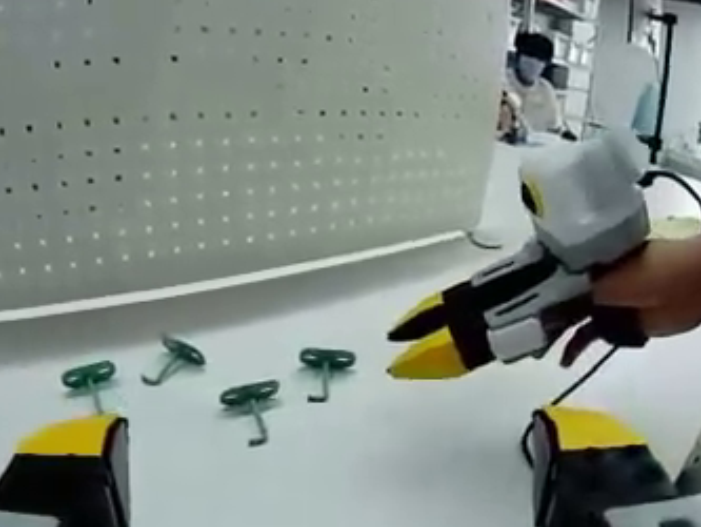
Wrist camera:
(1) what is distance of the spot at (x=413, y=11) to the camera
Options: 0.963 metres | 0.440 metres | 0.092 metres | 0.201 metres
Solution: 0.440 metres
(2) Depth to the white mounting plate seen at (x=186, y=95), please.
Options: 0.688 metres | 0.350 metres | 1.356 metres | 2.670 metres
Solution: 0.350 metres
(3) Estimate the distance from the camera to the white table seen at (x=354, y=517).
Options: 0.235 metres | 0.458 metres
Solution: 0.235 metres
